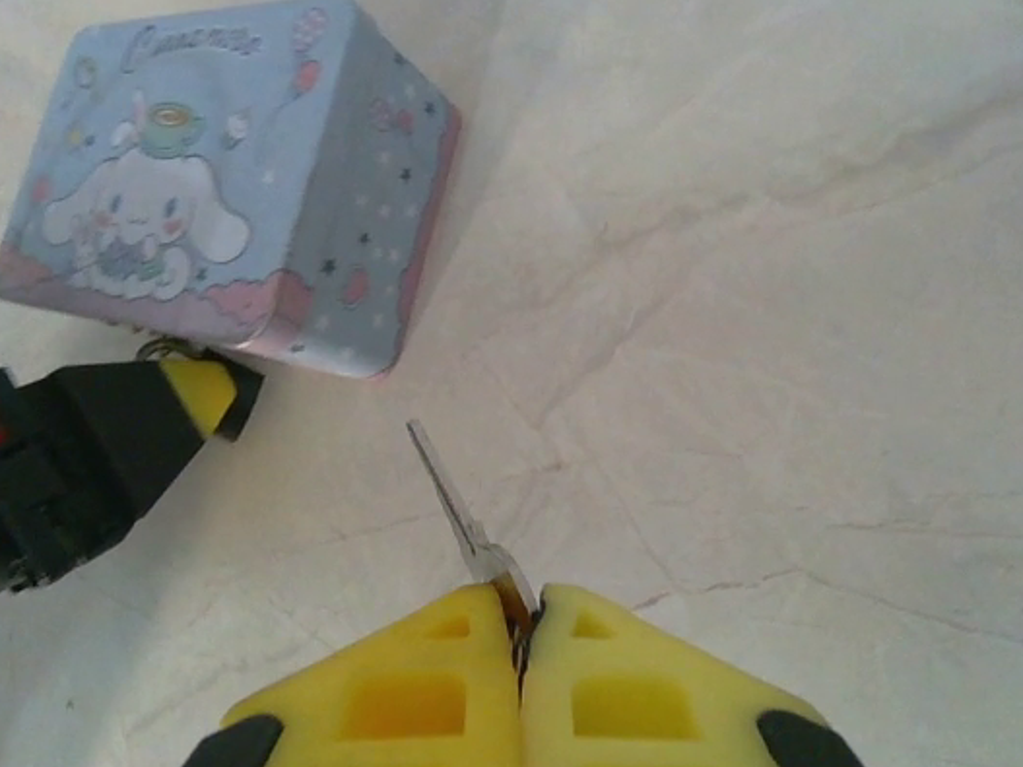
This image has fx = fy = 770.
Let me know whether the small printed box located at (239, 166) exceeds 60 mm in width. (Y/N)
Y
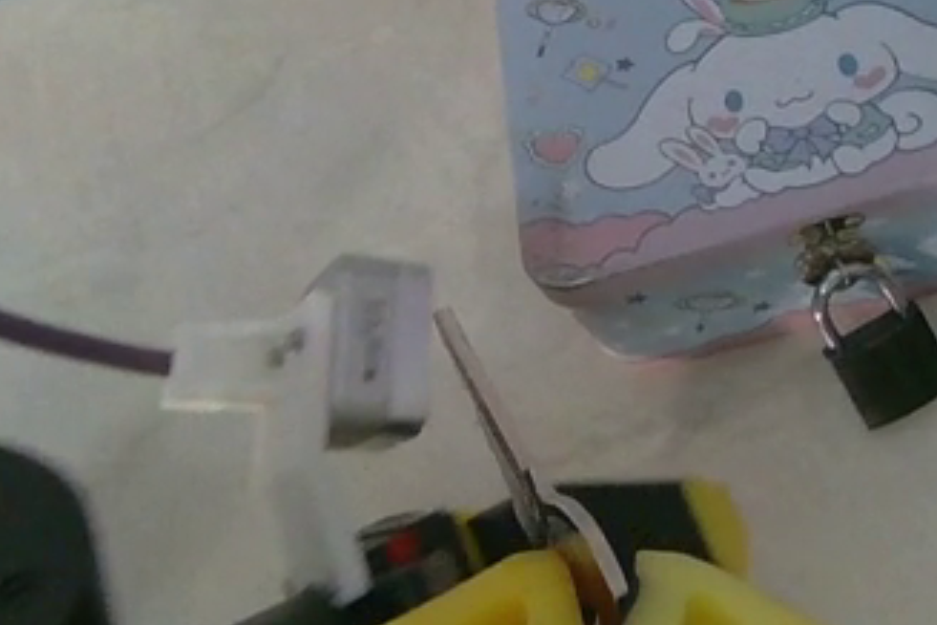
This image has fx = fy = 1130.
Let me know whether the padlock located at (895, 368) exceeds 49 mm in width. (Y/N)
N
